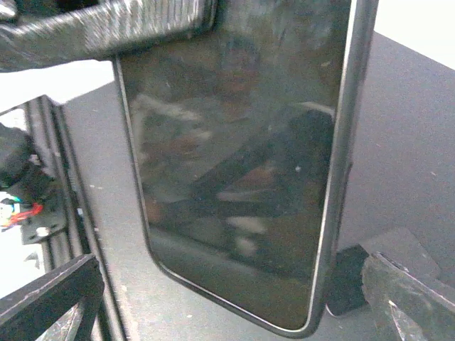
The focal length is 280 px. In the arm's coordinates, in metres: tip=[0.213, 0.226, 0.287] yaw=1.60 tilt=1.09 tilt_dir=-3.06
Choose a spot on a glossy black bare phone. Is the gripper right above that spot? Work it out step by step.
Glossy black bare phone: at (239, 106)
Spot straight below the gripper: (232, 268)
Gap right in the image ≈ 0.007 m
Gap up in the image ≈ 0.027 m
Image right, in the arm's axes = (cos(yaw), sin(yaw)) = (cos(1.60), sin(1.60)) = (-0.029, 1.000)
Image up, in the arm's axes = (-sin(yaw), cos(yaw)) = (-1.000, -0.029)
Move = gap right * image right + gap up * image up = 0.007 * (-0.029, 1.000) + 0.027 * (-1.000, -0.029) = (-0.027, 0.006) m
New position = tip + move = (0.213, 0.226) + (-0.027, 0.006) = (0.186, 0.232) m
Distance to move = sqrt((-0.027)^2 + 0.006^2) = 0.028 m
Lined up (within 0.02 m)? 0.028 >= 0.02, so no
